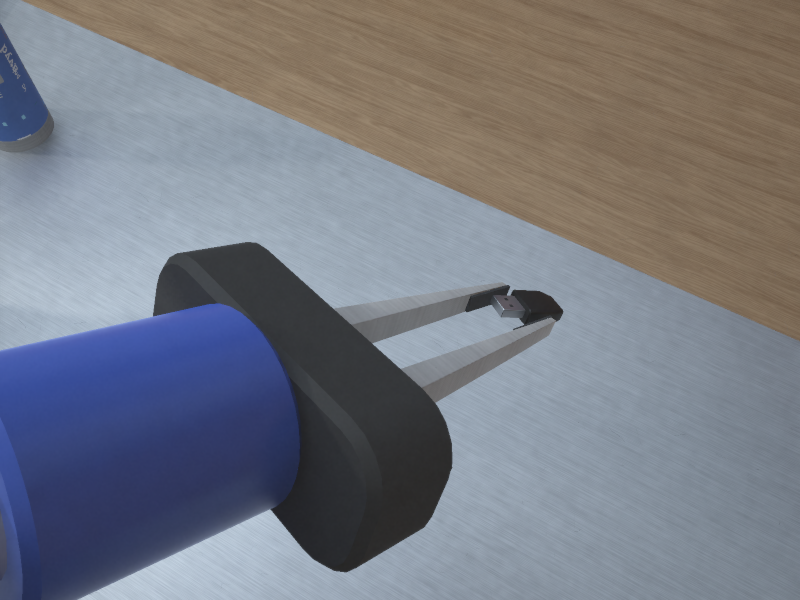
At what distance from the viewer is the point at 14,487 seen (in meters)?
0.159

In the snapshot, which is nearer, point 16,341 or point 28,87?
point 16,341

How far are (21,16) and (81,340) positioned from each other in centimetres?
76.8

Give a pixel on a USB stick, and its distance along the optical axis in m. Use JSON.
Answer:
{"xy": [526, 306], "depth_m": 0.334}

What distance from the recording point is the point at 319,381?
0.210 m

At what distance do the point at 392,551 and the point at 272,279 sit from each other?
1.054 feet

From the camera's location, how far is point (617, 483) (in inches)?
21.07

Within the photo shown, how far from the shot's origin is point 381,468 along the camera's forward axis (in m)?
0.197

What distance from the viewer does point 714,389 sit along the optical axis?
574mm

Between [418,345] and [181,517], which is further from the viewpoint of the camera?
[418,345]

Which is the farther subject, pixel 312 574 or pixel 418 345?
pixel 418 345

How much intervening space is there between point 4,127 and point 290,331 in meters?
0.581

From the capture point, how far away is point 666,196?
1.459m

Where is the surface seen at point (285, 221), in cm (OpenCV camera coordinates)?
(-10.3, -7.1, 65.9)

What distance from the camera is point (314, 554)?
0.726 feet

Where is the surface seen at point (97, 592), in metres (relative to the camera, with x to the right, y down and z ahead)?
(-0.205, 0.198, 0.495)

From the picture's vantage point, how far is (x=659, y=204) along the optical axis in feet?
4.752

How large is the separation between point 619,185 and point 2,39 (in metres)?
1.153
